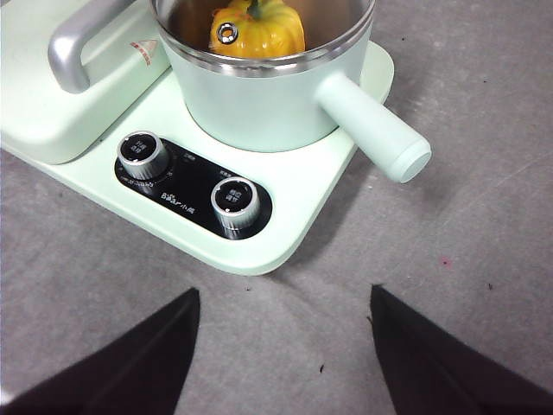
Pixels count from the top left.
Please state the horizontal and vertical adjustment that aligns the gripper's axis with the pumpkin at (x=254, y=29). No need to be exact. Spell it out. left by two centimetres, up by nine centimetres
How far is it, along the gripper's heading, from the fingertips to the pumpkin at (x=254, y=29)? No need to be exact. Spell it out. twenty-three centimetres
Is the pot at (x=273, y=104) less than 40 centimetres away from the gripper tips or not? yes
